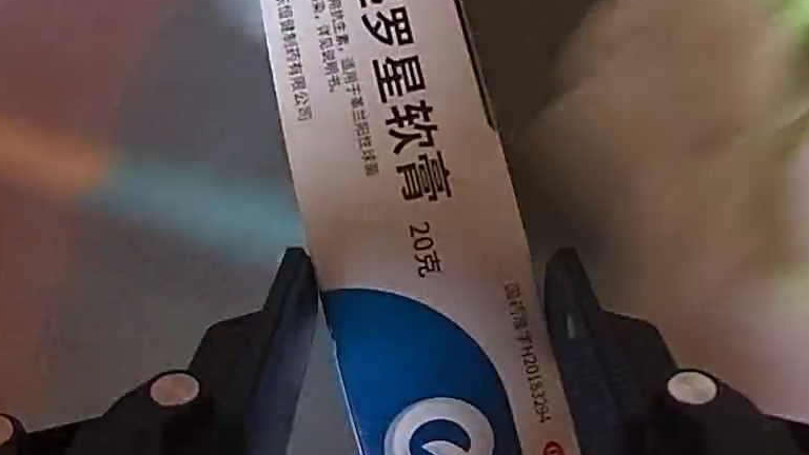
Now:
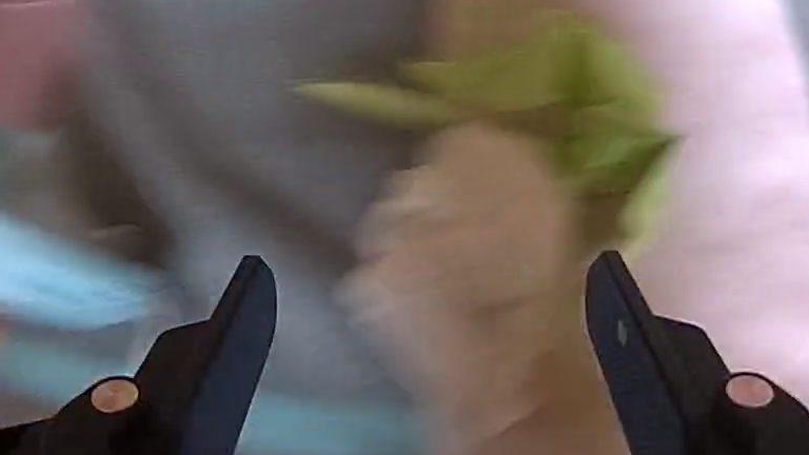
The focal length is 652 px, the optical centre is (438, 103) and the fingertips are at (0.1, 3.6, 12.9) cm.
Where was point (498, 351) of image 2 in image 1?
[708, 186]
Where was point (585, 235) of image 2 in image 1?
[797, 79]
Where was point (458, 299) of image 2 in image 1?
[673, 126]
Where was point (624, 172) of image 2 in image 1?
out of view
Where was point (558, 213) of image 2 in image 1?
[774, 50]
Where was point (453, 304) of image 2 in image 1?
[667, 131]
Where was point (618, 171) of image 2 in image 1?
out of view
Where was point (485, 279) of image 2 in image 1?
[702, 107]
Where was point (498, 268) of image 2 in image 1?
[715, 96]
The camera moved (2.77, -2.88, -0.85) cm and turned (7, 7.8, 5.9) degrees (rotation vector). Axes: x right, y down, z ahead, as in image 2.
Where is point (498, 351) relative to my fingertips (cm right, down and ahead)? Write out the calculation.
Same point in image 1: (708, 186)
Lens distortion: too large to triangulate
Estimated depth ~ 14.8 cm
Right of the camera ~ 1.4 cm
Down from the camera ~ 6.0 cm
From the fingertips = (right, down, depth) - fingertips = (1.4, 6.0, 14.8) - (0.1, 3.6, 12.9) = (1.3, 2.4, 1.9) cm
If I closed now, would that point be between the fingertips? no
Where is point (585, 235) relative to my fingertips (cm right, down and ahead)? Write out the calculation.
Same point in image 1: (797, 79)
Lens distortion: too large to triangulate
Estimated depth ~ 15.4 cm
Right of the camera ~ 3.6 cm
Down from the camera ~ 3.2 cm
From the fingertips = (right, down, depth) - fingertips = (3.6, 3.2, 15.4) - (0.1, 3.6, 12.9) = (3.5, -0.4, 2.5) cm
If I closed now, would that point be between the fingertips? no
